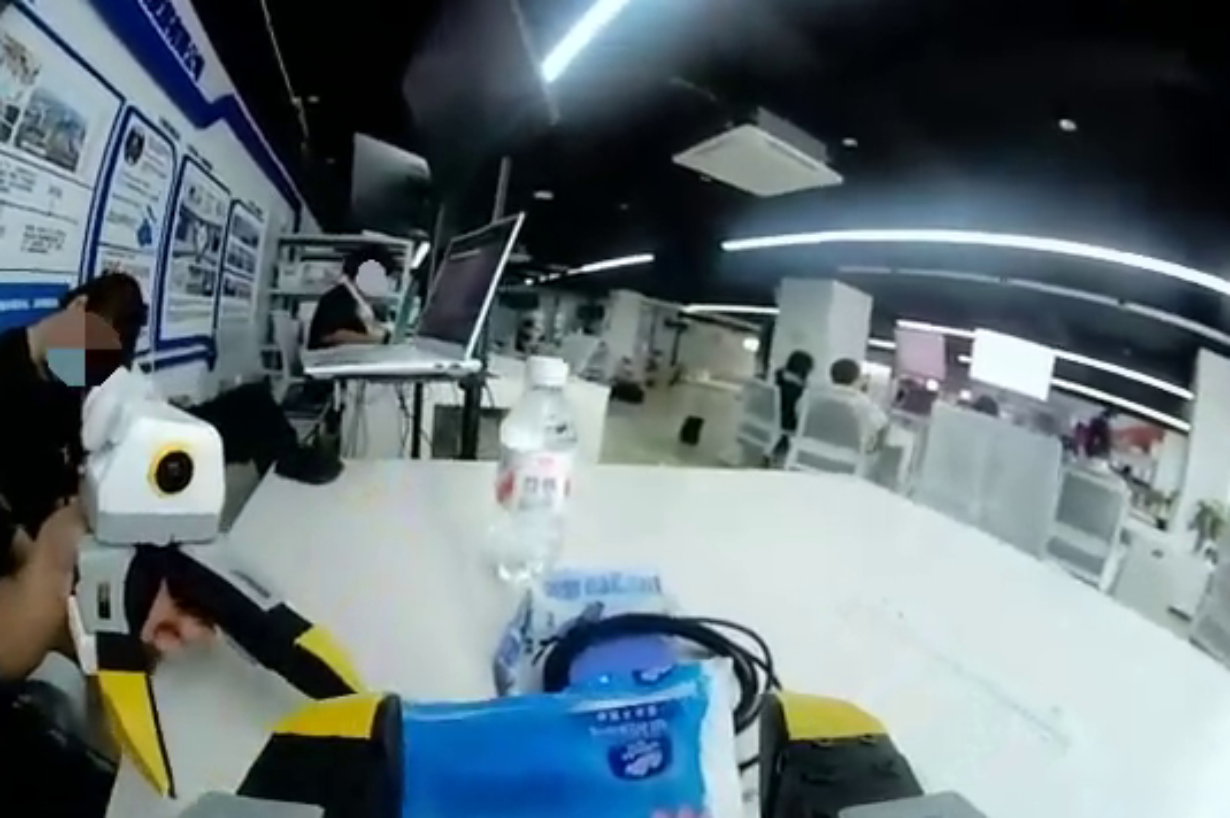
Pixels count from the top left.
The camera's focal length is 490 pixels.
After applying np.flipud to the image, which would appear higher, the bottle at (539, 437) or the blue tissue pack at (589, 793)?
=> the blue tissue pack
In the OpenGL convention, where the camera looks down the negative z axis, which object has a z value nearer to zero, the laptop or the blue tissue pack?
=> the blue tissue pack
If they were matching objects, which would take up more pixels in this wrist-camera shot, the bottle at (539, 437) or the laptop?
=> the bottle
